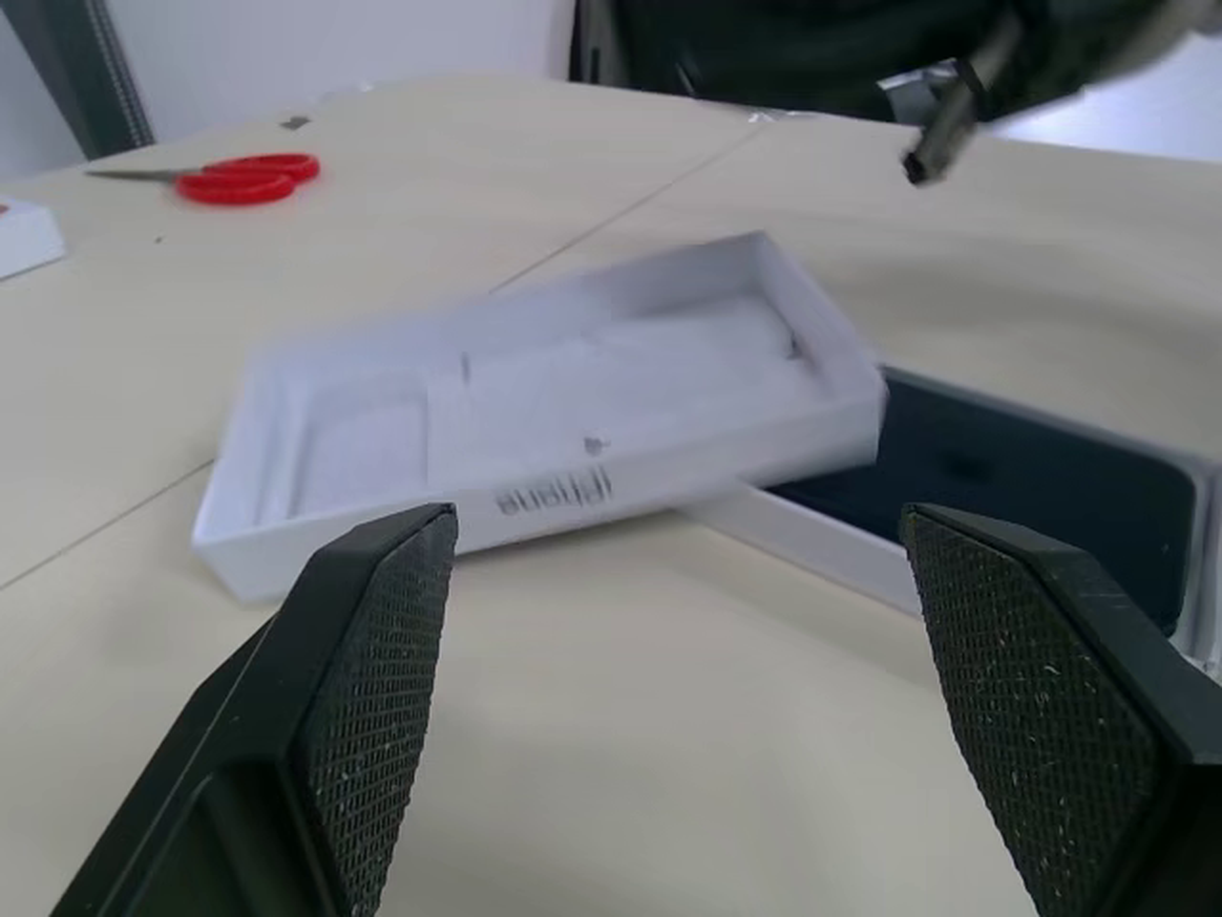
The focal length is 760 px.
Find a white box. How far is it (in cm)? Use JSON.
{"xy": [638, 386], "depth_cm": 26.1}
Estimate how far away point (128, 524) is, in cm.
23.9
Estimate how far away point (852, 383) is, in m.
0.232
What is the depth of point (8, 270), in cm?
40.0
